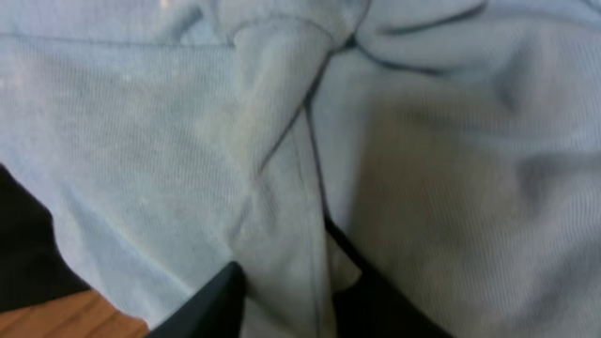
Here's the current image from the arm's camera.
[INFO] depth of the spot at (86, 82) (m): 0.087
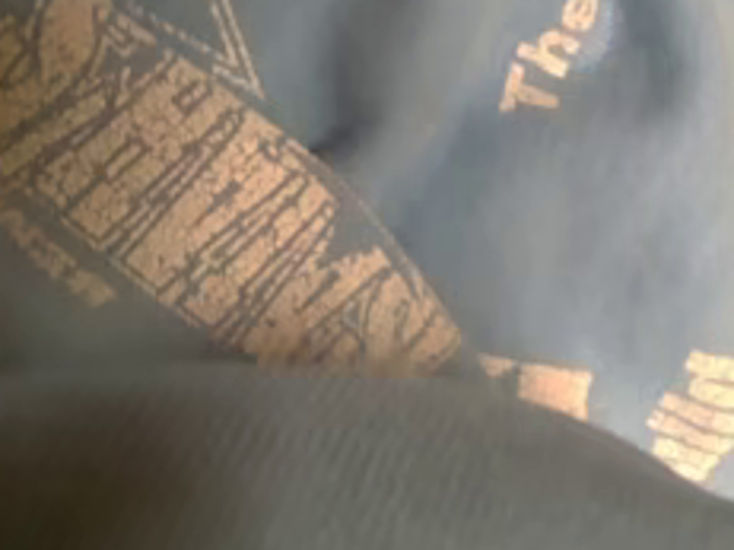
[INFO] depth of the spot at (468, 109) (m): 0.120
